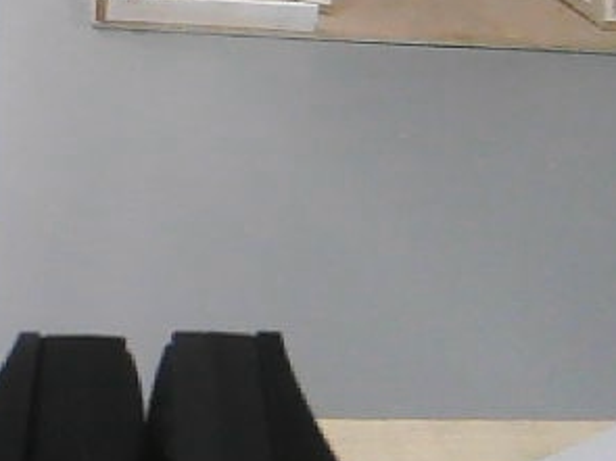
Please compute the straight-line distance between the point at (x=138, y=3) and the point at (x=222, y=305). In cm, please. 127.8 cm
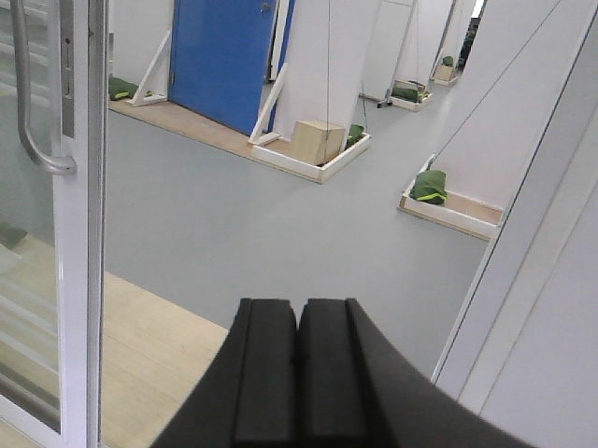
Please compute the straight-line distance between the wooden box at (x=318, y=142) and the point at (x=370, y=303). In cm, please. 133.3 cm
